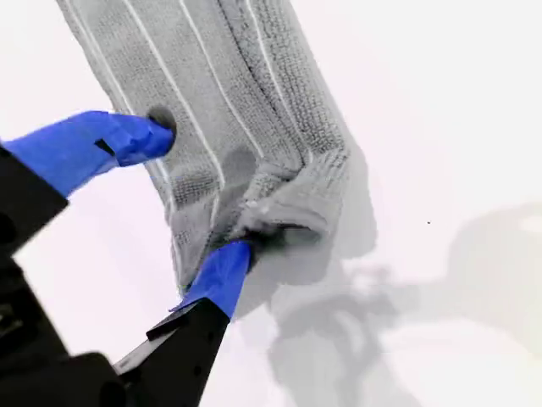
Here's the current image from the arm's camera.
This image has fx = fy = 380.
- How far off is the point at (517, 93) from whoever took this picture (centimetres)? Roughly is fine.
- 13cm
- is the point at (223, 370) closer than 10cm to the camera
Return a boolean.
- false
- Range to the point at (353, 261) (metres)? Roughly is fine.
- 0.16m
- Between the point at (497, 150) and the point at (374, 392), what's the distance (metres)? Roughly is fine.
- 0.11m
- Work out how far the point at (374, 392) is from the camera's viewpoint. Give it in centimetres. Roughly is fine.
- 17cm
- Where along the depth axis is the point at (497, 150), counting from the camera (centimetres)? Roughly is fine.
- 13cm
